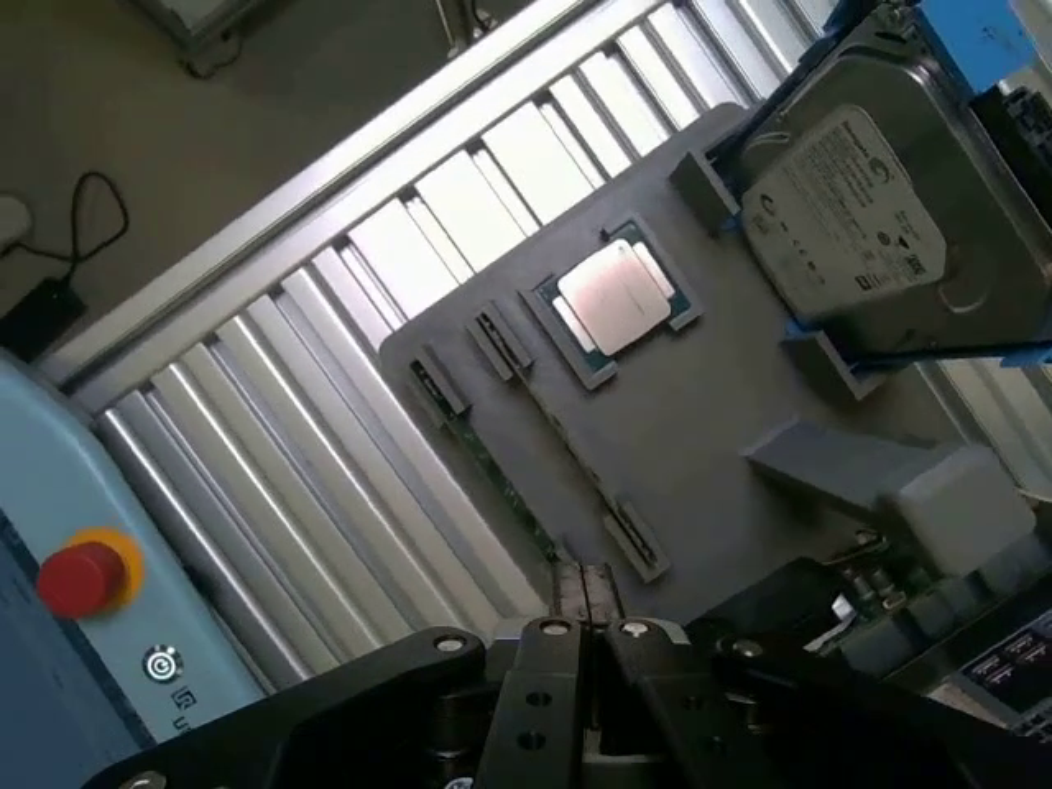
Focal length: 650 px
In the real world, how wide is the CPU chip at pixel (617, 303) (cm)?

4.3 centimeters

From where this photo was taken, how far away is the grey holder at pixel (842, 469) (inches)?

8.8 inches

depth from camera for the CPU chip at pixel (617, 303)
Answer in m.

0.291 meters

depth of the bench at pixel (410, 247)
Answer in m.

0.313 meters

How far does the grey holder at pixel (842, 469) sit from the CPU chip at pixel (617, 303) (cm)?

11.8 centimeters

